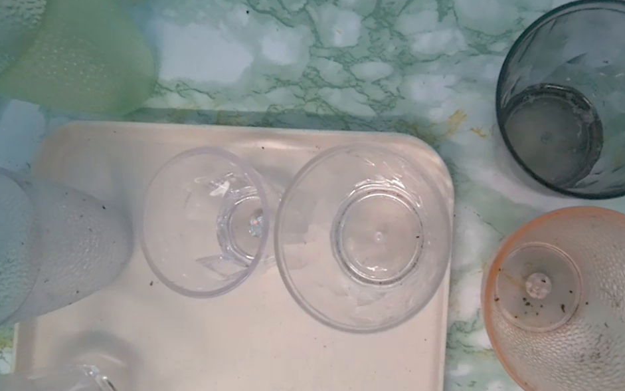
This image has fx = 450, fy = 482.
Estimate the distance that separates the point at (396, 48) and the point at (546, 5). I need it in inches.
3.4 in
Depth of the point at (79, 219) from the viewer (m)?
0.243 m
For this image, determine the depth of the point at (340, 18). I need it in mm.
276 mm
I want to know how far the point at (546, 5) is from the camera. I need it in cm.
24.7 cm
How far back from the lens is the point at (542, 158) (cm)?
23.7 cm
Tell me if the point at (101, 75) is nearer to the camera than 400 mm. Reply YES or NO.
YES
